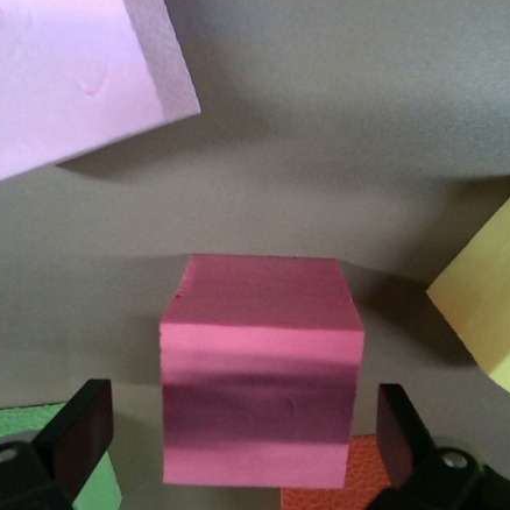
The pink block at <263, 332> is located 4.8 cm from the end effector's fingertips.
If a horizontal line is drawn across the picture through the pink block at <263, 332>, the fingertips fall below it.
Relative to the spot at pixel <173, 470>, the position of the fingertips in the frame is higher.
